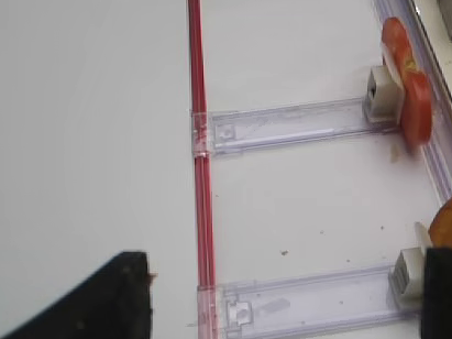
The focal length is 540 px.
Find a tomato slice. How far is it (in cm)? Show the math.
Pixel: (417, 113)
Opposite edges: (415, 72), (415, 148)
Size in pixels = 148 − 72 = 76 px
Physical size ≈ 5.1 cm
Distance from the camera = focal length × physical size / size in pixels = 540 × 5.1 / 76 = 36.2 cm
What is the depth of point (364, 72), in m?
0.435
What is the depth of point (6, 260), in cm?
35.9
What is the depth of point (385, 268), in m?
0.343
